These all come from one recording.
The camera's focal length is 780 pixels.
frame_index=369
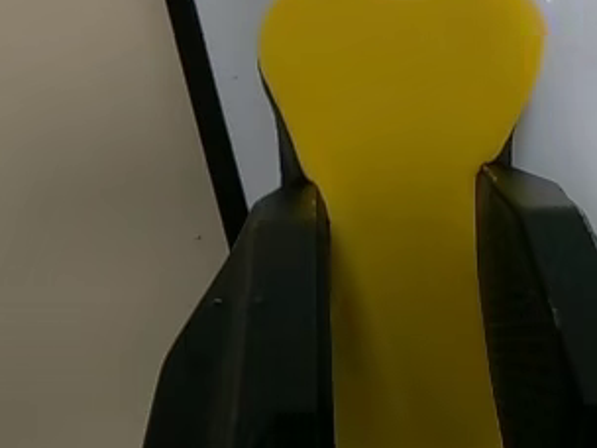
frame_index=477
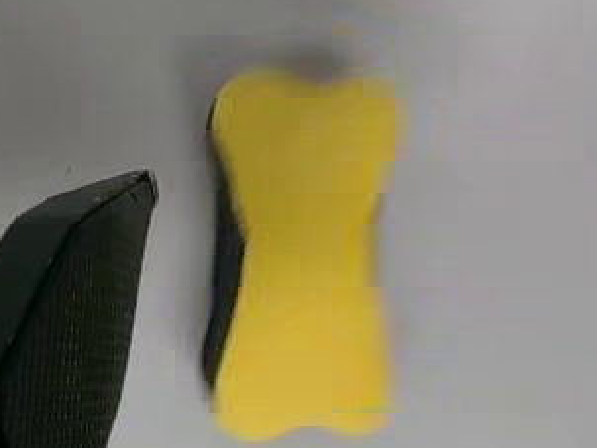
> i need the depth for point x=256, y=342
16.3 cm
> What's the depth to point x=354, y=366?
16.8 cm
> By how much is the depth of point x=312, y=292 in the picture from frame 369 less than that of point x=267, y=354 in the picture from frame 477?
9.2 cm
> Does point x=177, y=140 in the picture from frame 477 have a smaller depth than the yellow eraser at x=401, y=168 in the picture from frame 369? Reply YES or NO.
NO
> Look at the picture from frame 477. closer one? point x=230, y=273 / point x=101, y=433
point x=101, y=433
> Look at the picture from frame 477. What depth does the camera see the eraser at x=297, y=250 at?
16.1 cm
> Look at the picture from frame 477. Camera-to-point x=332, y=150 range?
15.8 cm
